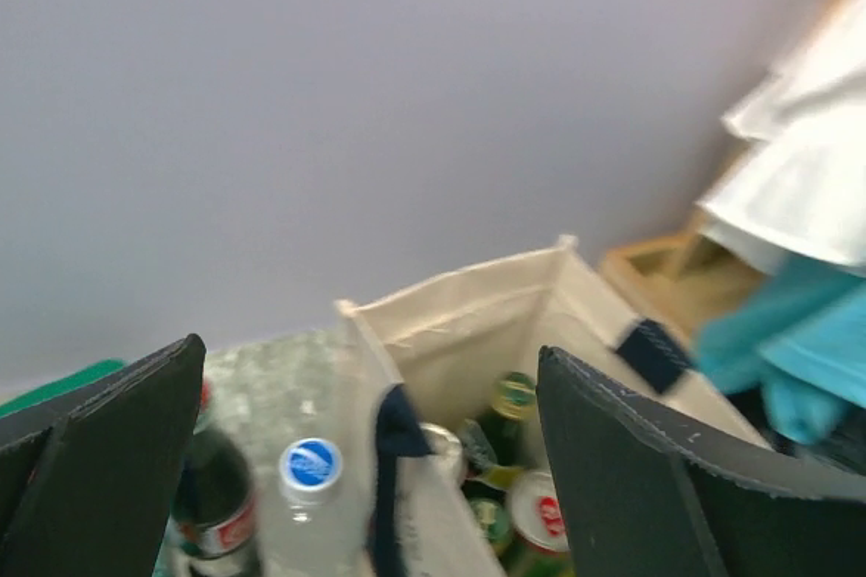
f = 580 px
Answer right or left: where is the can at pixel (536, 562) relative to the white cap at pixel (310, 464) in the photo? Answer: right
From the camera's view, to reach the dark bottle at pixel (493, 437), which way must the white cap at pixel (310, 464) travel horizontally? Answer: right
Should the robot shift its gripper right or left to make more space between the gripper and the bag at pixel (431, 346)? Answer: left
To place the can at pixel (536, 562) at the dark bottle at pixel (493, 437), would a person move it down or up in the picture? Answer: up
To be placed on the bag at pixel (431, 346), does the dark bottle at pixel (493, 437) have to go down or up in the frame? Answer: up
